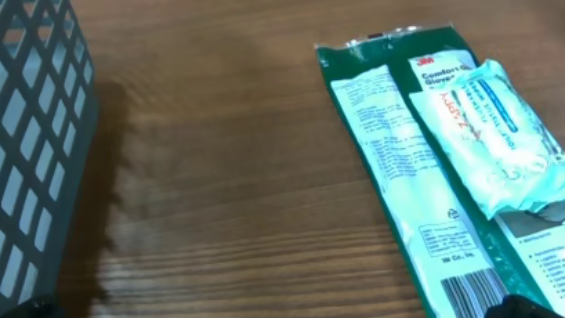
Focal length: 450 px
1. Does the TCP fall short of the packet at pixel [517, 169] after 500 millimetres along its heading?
no
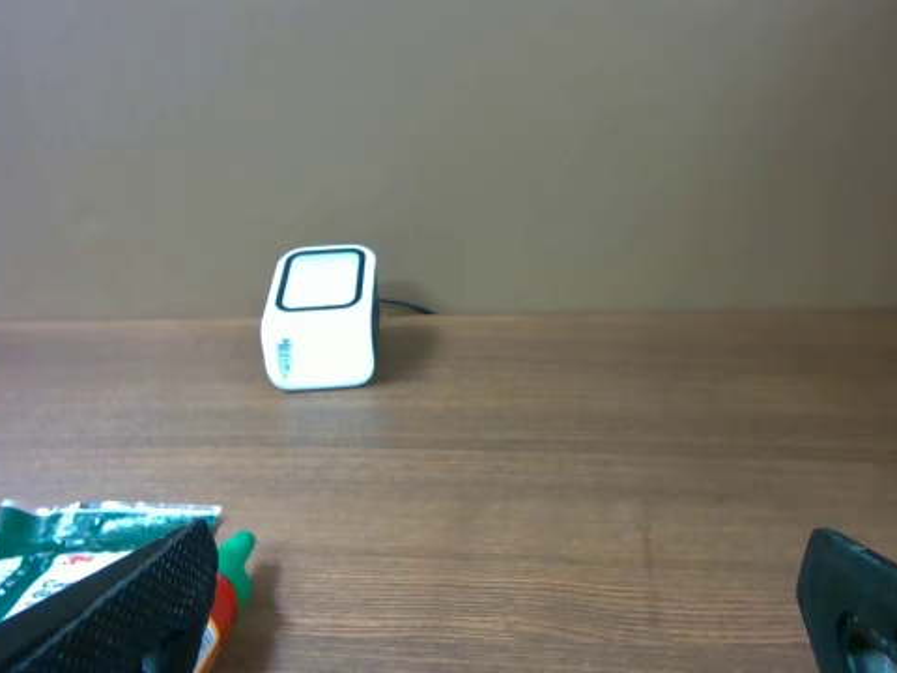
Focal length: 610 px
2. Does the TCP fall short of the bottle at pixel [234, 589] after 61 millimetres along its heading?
yes
